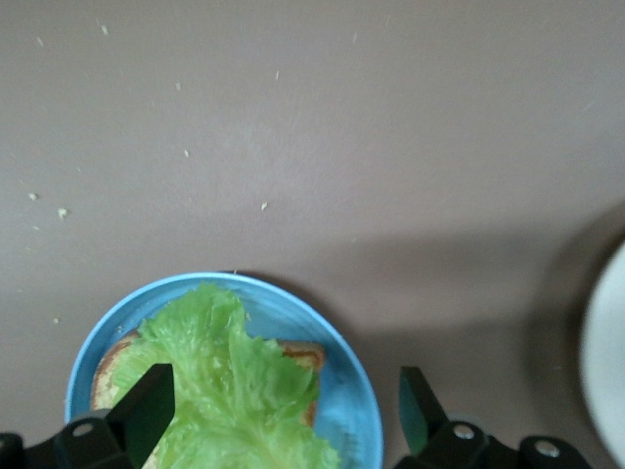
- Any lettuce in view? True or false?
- true
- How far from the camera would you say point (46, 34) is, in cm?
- 25.9 cm
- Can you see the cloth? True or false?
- false
